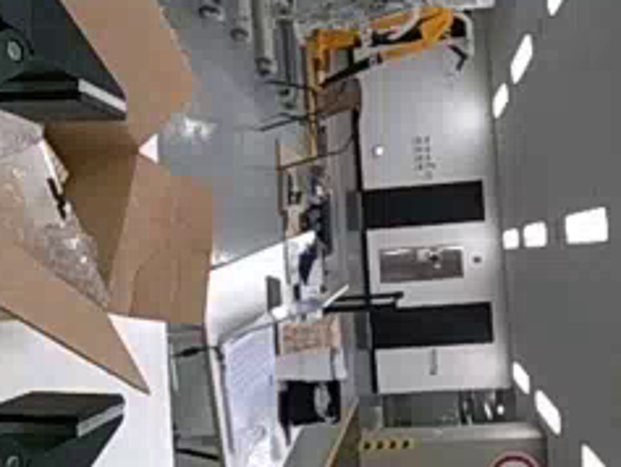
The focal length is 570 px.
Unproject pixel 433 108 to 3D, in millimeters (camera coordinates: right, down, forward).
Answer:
(1934, -1939, 8765)

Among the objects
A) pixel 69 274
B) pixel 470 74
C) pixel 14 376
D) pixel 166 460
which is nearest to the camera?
pixel 69 274

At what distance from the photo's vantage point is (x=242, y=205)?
3.794m

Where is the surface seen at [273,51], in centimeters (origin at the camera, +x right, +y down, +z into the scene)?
(-27.6, -145.4, 464.4)

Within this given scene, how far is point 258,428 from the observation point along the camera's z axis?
1.299 meters

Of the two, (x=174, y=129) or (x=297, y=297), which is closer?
(x=297, y=297)

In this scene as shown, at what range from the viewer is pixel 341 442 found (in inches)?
273.93

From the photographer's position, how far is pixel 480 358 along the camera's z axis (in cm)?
880.6

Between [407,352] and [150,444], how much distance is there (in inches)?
342.92

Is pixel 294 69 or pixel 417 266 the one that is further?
pixel 417 266

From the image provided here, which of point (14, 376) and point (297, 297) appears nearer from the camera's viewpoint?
point (14, 376)

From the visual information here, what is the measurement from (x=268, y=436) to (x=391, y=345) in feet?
25.966

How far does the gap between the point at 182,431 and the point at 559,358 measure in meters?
5.148

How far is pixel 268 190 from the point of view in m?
4.406

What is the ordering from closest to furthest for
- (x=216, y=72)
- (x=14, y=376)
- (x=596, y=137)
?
(x=14, y=376) → (x=216, y=72) → (x=596, y=137)

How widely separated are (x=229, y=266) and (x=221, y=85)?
2.499m

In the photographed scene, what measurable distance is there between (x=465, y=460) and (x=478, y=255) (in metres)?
3.074

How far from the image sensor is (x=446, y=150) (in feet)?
28.731

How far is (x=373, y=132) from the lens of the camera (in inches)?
352.57

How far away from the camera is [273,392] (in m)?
1.482

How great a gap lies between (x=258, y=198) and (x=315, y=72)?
8.697ft

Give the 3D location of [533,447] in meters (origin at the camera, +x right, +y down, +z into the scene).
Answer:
(3.066, 2.944, 7.395)

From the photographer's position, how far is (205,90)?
3.313 m
